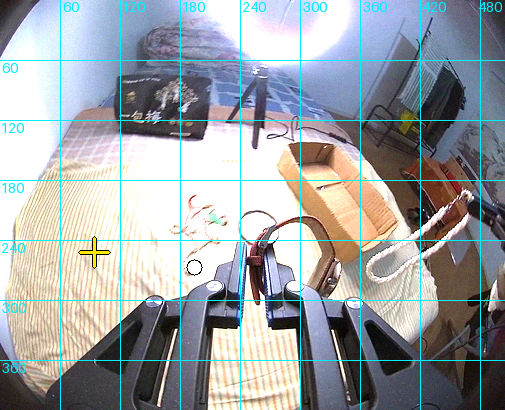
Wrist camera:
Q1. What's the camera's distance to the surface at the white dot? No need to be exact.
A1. ~25 centimetres

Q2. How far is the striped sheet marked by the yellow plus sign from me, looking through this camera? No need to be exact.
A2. ~21 centimetres

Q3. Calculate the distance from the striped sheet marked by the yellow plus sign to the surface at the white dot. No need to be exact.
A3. ~16 centimetres

